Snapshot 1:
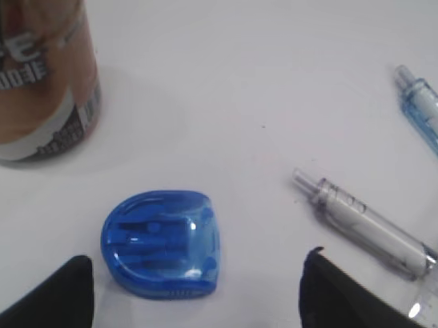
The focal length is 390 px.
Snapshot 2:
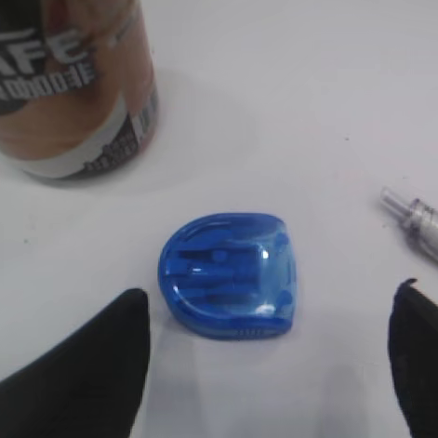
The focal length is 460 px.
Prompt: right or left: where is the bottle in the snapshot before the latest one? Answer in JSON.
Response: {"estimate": "left"}

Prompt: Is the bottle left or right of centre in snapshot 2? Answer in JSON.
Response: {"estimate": "left"}

